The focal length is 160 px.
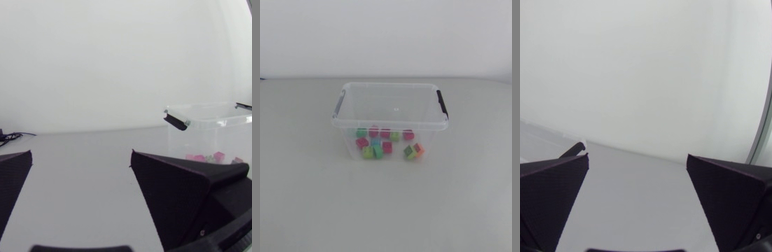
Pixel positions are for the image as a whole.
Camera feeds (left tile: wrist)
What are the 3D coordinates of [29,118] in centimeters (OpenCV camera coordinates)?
(-50.6, -3.4, 72.2)

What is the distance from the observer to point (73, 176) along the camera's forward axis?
417 millimetres

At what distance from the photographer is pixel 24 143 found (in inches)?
24.75

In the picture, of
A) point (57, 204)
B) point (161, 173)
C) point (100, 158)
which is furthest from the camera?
point (100, 158)

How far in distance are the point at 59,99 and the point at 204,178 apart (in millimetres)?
782

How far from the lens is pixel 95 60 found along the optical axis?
0.715 metres

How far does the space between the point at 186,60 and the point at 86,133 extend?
0.686 meters

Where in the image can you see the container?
[213, 119]

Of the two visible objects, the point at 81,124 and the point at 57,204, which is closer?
the point at 57,204

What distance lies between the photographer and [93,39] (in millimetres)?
684

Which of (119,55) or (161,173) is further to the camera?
(119,55)

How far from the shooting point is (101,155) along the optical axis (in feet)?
1.807

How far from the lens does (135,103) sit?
0.815 m

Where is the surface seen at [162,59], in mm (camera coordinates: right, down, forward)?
(212, -342, 780)

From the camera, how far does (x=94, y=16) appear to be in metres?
0.651

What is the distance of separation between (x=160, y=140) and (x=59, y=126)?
503 mm

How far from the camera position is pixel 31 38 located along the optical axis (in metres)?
0.609

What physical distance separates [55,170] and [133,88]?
54.4 centimetres
